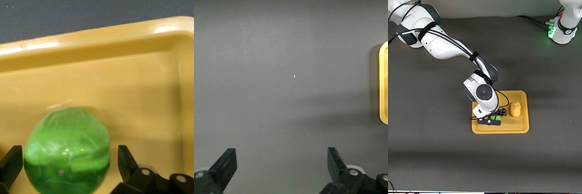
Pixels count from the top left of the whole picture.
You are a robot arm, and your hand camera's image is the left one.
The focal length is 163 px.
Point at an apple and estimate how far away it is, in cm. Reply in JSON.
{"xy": [67, 150], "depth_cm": 11.4}
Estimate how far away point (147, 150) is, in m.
0.175
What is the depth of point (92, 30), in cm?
14.2
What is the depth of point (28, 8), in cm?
17.3
